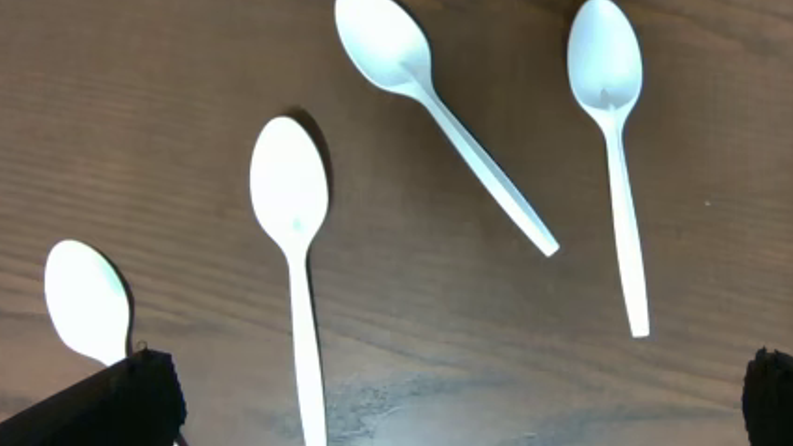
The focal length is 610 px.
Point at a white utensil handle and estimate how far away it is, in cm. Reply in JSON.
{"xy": [489, 172], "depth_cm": 30.6}
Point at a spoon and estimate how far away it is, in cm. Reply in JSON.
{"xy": [385, 41], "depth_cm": 31.0}
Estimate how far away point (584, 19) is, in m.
0.308
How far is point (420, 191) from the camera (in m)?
0.308
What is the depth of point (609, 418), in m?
0.289
